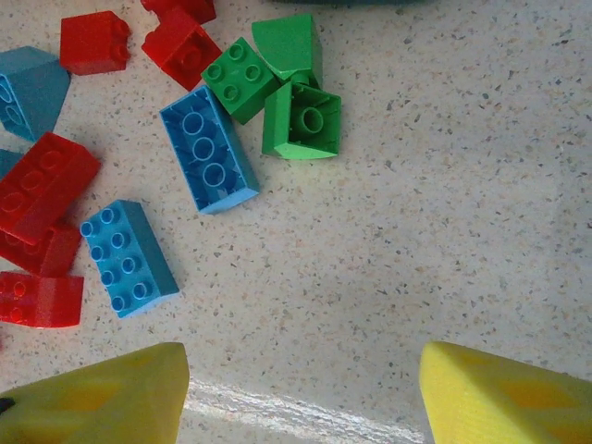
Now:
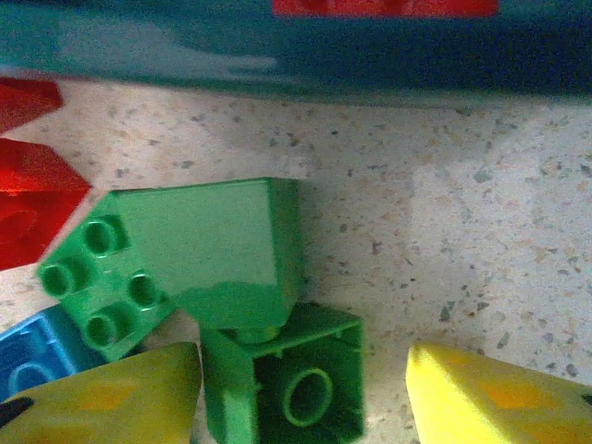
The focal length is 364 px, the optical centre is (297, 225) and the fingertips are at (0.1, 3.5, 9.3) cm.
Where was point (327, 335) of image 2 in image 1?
[322, 93]
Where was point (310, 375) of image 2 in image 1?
[312, 110]
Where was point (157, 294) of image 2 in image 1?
[258, 74]
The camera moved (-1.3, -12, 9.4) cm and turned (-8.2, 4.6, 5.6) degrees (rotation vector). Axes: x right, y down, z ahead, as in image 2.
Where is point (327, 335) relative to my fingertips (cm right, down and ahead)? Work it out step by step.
Same point in image 1: (322, 93)
Lens distortion: small
Corrected for the turn = (322, 93) rotated by (8.2, -4.6, -5.6) degrees = (277, 30)
Shift in y = 30 - 335 = -305 px
Pixels from centre = 30 - 225 = -195 px
Depth = (focal length * move down - pixels from centre * move ahead) / shift = (364 * (-12) - (-195) * 9.4) / (-305) = (-4368 - (-1833)) / (-305) = -2535 / (-305) = 8.3 cm
Right of the camera = (x - centre x) * depth / focal length = (327 - 297) * 8.3 / 364 = 0.7 cm
Down from the camera = (y - centre y) * depth / focal length = (335 - 225) * 8.3 / 364 = 2.5 cm
Offset = (right, down, depth) - fingertips = (0.7, 2.5, 8.3) - (0.1, 3.5, 9.3) = (0.6, -1.0, -1.0) cm
Would the fingertips close on that exact spot? maybe
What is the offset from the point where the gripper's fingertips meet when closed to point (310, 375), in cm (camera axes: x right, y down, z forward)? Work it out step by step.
Same point in image 1: (312, 110)
Lens distortion: small
Corrected for the turn = (312, 110) rotated by (8.2, -4.6, -5.6) degrees = (268, 50)
Shift in y = 50 - 375 = -325 px
Pixels from centre = 50 - 225 = -175 px
Depth = (focal length * move down - pixels from centre * move ahead) / shift = (364 * (-12) - (-175) * 9.4) / (-325) = (-4368 - (-1645)) / (-325) = -2723 / (-325) = 8.4 cm
Right of the camera = (x - centre x) * depth / focal length = (310 - 297) * 8.4 / 364 = 0.3 cm
Down from the camera = (y - centre y) * depth / focal length = (375 - 225) * 8.4 / 364 = 3.5 cm
Offset = (right, down, depth) - fingertips = (0.3, 3.5, 8.4) - (0.1, 3.5, 9.3) = (0.2, 0.0, -0.9) cm
Would the fingertips close on that exact spot? yes
